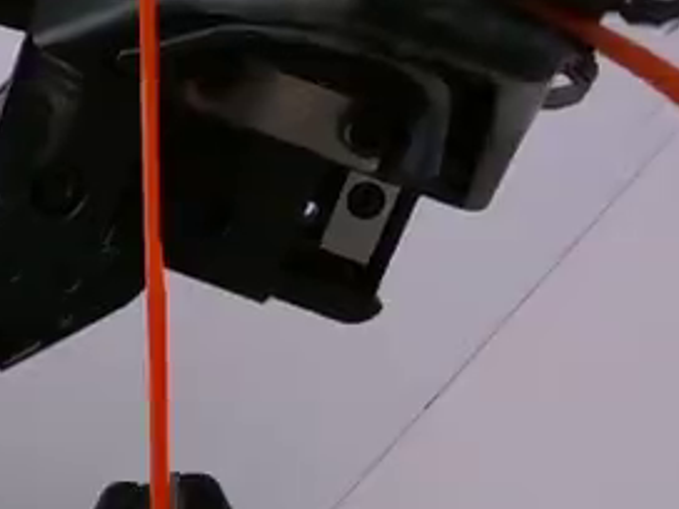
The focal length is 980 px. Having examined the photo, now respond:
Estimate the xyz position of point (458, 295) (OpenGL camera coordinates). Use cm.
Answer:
(9.7, -3.4, -87.5)

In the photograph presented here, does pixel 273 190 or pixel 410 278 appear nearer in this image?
pixel 273 190

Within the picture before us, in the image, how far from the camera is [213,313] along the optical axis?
0.84 m

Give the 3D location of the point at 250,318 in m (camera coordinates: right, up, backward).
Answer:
(-0.078, -0.054, -0.850)

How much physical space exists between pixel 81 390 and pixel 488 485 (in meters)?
0.34

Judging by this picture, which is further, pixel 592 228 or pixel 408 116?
pixel 592 228

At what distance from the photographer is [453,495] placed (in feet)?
2.56

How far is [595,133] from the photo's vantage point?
0.86 meters

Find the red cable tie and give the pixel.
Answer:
[153, 240]

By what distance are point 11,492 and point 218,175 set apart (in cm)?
78.7

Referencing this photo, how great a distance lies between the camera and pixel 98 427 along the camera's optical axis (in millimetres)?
852

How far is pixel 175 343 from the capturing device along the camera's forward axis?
0.84 m

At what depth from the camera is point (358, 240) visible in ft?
0.52

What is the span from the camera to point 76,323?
0.23 meters

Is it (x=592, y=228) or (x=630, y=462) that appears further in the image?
(x=592, y=228)

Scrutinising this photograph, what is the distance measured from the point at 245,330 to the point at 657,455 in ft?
1.14

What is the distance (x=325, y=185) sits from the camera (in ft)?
0.51

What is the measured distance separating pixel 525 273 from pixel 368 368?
0.513ft
